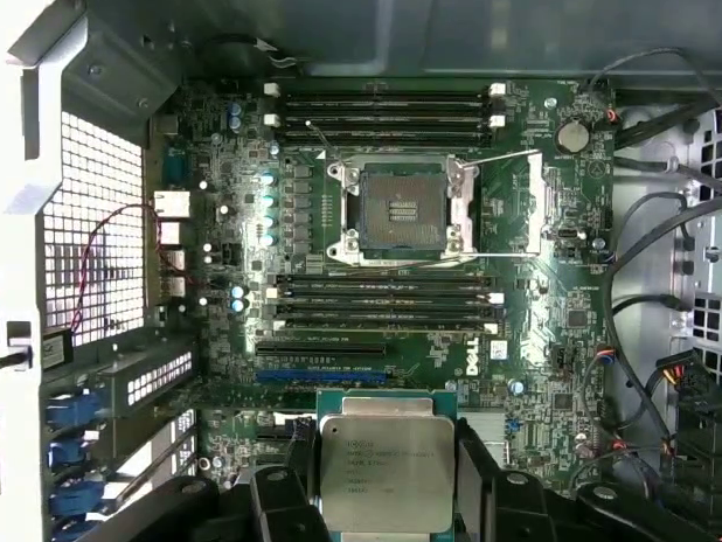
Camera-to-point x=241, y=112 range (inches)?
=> The camera is 12.5 inches from point x=241, y=112.
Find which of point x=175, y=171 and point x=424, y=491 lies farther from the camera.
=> point x=175, y=171
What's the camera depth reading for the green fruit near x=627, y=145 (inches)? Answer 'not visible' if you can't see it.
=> not visible
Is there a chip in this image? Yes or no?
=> yes
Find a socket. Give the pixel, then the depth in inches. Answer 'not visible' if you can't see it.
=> x=402, y=214, 12.5 inches
